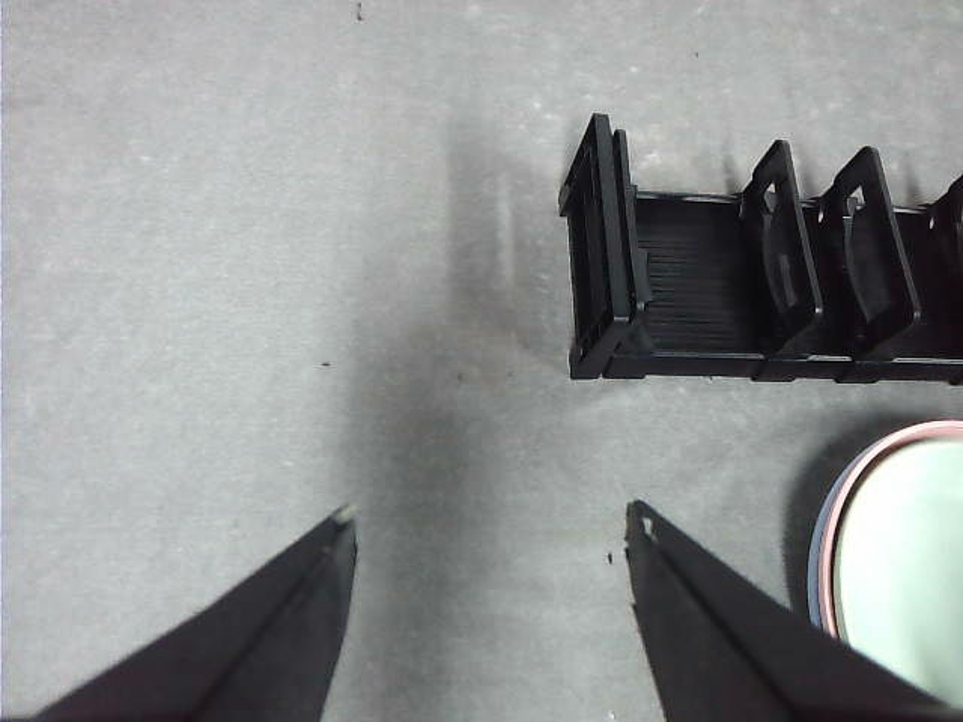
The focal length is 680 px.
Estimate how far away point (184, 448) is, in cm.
34.8
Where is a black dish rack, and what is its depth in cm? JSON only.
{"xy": [721, 286], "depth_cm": 41.8}
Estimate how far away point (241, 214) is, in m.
0.400
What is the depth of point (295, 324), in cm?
38.0
